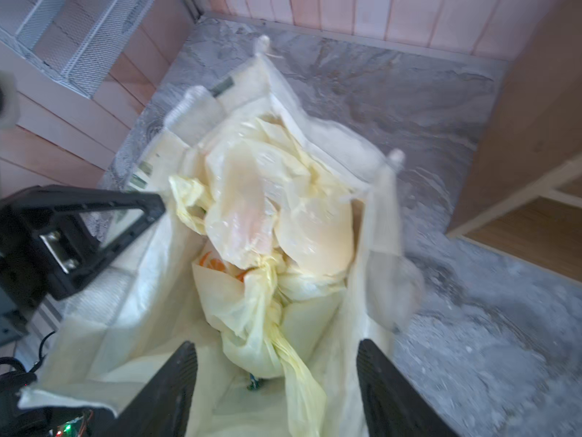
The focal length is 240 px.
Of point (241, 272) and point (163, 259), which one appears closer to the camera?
point (163, 259)

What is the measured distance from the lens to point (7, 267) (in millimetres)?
129

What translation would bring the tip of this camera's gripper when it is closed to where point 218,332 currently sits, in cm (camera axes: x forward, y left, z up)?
(16.4, 7.1, -6.5)

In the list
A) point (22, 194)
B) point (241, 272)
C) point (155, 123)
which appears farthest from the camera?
point (155, 123)

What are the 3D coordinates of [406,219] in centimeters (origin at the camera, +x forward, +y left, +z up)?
(36.6, -16.7, 0.0)

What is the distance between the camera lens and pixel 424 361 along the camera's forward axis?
320 mm

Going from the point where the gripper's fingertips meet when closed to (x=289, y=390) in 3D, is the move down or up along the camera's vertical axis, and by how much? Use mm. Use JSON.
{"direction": "down", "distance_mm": 72}

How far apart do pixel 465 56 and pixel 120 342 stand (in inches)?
23.15

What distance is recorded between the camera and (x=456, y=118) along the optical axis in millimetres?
386

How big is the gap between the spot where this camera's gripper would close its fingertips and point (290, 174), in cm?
13.3

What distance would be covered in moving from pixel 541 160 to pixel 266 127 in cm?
19.9

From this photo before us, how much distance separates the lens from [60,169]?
0.512 meters

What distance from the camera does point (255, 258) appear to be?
9.08 inches

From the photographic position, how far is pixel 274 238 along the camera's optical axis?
22.7 cm

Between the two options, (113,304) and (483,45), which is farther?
(483,45)

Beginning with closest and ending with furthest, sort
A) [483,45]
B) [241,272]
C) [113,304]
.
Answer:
1. [113,304]
2. [241,272]
3. [483,45]

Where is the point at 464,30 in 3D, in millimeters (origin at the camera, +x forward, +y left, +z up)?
(407, -279, 283)

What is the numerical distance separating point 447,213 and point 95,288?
412 mm

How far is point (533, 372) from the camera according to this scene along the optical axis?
0.297 metres

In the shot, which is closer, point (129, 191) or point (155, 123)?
point (129, 191)

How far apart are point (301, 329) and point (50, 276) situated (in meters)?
0.207

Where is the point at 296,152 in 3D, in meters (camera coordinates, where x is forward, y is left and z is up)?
(0.196, -0.004, 0.050)

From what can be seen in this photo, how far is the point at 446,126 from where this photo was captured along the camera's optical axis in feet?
1.268

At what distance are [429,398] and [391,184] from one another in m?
0.290

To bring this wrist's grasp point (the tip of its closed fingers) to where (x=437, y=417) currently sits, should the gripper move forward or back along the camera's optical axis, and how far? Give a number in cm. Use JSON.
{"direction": "back", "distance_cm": 3.3}

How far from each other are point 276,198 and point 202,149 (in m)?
0.070

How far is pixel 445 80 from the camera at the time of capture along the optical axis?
0.406 metres
